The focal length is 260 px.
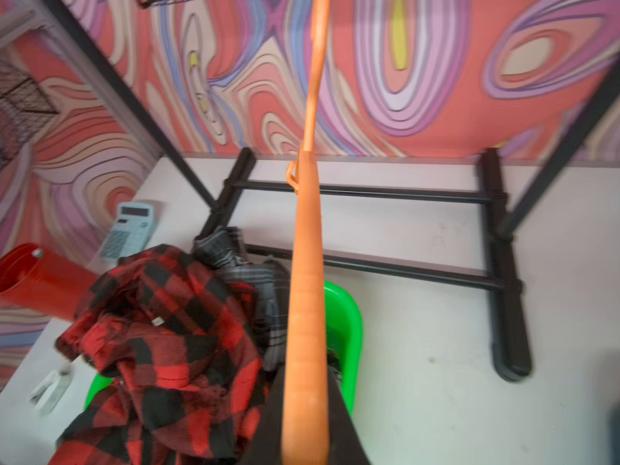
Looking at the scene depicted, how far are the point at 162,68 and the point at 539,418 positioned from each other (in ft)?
3.051

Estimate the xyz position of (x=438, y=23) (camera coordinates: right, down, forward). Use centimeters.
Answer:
(20.9, -31.8, 42.5)

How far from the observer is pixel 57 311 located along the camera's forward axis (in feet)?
1.690

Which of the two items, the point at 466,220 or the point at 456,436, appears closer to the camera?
the point at 456,436

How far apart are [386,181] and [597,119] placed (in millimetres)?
355

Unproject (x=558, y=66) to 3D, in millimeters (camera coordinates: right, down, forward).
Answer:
(401, -250, 422)

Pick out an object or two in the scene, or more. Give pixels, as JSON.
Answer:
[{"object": "orange hanger", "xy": [307, 302]}]

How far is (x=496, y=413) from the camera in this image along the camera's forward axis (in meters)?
0.346

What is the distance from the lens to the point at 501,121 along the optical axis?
511 millimetres

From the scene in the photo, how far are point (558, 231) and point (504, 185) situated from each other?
0.381ft

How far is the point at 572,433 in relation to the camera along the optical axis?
12.69 inches

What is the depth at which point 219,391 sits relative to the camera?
0.852 ft

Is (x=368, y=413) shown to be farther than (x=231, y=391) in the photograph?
Yes

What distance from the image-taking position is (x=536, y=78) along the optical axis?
1.456ft

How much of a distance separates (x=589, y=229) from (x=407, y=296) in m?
0.320

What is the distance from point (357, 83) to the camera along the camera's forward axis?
53.6 centimetres

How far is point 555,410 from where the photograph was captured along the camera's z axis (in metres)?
0.336
